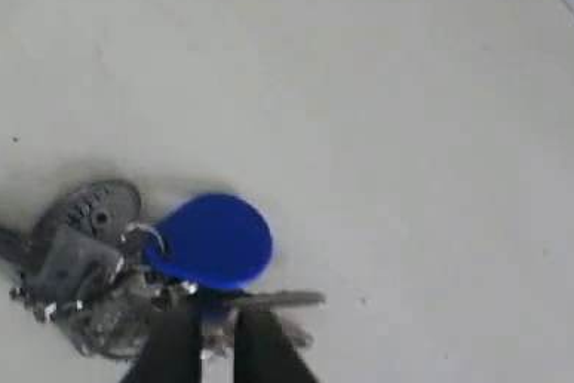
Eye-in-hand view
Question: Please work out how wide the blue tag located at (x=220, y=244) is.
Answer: 35 mm

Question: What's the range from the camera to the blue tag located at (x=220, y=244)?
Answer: 217 mm

